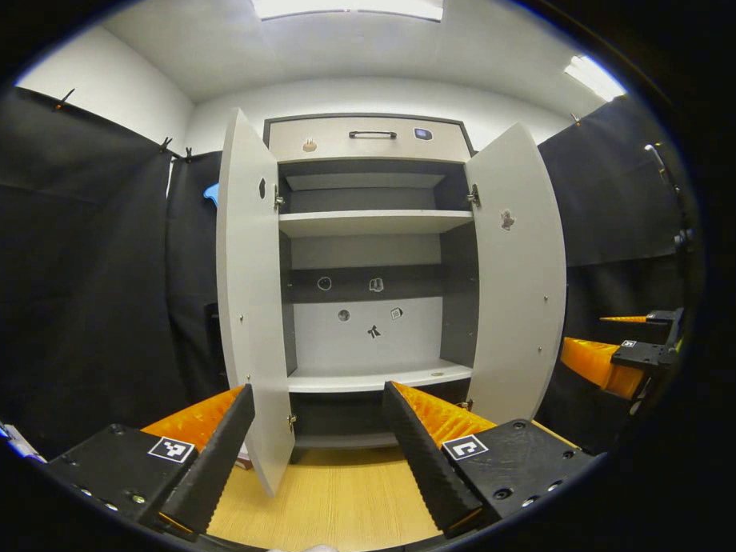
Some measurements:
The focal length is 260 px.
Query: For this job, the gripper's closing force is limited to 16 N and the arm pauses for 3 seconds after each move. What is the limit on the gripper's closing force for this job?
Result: The gripper's closing force is limited to 16 N.
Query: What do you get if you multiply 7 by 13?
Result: Multiplying 7 by 13 gives 91.
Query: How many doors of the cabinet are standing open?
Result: Two
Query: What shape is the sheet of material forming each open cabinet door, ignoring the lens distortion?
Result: A tall rectangle
Query: For the pale grey shoe cabinet @ (366,138) and the spot at (225,171), whose distance to the camera is larger?
Result: pale grey shoe cabinet @ (366,138)
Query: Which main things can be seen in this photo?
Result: An open cabinet with stickers, a wooden surface, black curtains, ceiling lights and black-and-orange gripper fingers are in view.
